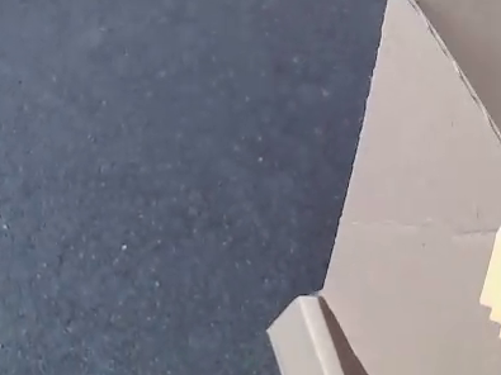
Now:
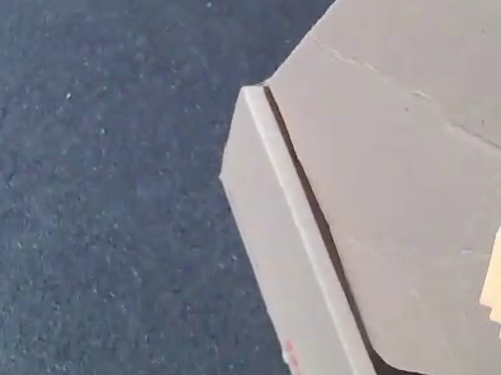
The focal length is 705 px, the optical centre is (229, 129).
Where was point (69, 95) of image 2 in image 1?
[124, 247]
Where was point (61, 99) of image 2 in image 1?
[117, 250]
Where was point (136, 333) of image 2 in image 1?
out of view
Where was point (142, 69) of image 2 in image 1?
[195, 223]
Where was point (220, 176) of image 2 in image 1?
[267, 330]
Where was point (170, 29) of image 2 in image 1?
[223, 183]
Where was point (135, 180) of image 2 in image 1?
[187, 332]
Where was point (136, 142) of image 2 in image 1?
[189, 296]
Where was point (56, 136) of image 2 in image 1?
[112, 287]
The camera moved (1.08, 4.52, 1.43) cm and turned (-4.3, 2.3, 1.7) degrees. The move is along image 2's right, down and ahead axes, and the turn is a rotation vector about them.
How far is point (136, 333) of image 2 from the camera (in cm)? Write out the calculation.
In image 1: out of view, so can't triangulate
Depth by eye ≈ 25.8 cm
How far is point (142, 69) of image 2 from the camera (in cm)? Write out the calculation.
In image 1: (195, 223)
Lens distortion: small
With the camera's turn undone = (195, 223) rotated by (4.3, -2.3, -1.7) degrees = (169, 171)
Disparity in y = 171 - 69 = 102 px
Pixels from centre = 171 - 129 = 42 px
Depth = (focal length * move down - pixels from centre * move ahead) / disparity = (705 * 4.52 - 42 * 1.43) / 102 = (3186.6 - 60.06) / 102 = 3126.54 / 102 = 30.7 cm
